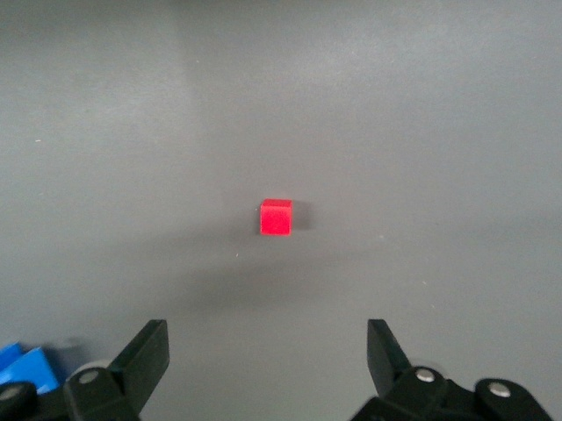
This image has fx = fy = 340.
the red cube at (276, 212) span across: 3.4 cm
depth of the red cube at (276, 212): 39.4 cm
